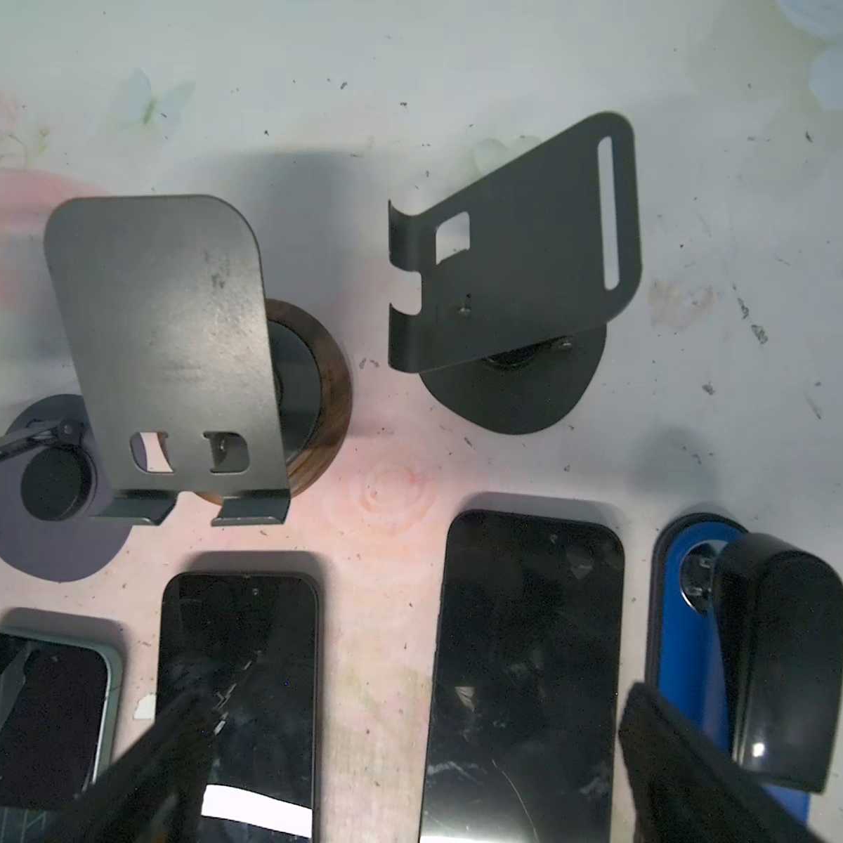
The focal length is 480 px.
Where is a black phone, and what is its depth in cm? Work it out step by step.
Position in the image: (532, 589)
Endpoints: (433, 674), (616, 686)
Span in the image = √((616 - 433)² + (686 - 674)²) = 183 px
Actual span ≈ 7.2 cm
Depth = focal length × actual span / span in the image = 480 × 7.2 / 183 = 18.9 cm
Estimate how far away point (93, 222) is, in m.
0.145
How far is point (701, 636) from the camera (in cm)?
18.4
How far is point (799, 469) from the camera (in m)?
0.199
